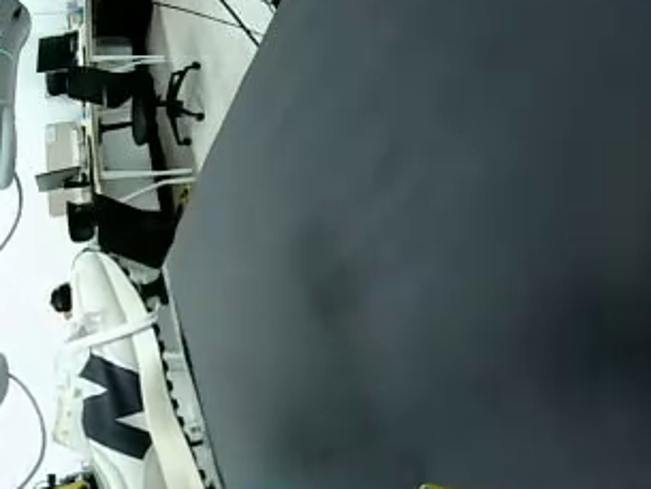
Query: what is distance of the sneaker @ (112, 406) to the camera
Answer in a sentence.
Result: In camera coordinates, the sneaker @ (112, 406) has a depth of 327 millimetres.
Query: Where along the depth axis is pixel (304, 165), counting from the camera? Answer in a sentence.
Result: Pixel (304, 165) has a depth from the camera of 593 millimetres.
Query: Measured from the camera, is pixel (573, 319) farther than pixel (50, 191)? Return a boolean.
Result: false
